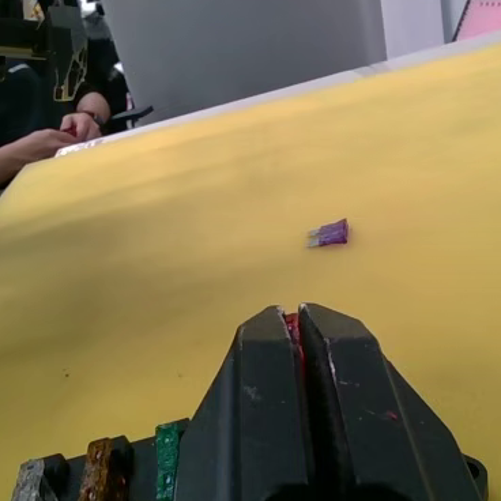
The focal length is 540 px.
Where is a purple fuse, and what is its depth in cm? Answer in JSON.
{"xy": [331, 234], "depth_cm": 22.9}
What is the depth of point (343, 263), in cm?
21.0
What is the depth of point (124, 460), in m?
0.12
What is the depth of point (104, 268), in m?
0.26
